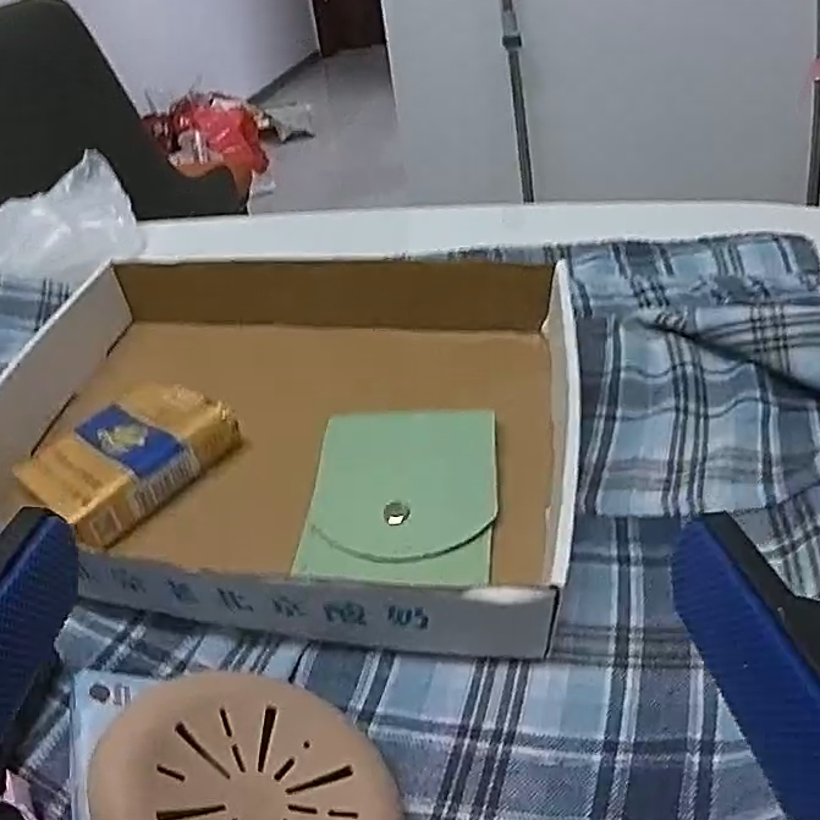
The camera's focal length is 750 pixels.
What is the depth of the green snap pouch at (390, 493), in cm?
28.5
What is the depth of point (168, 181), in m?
1.137
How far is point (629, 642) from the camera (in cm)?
21.3
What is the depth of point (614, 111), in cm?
134.1
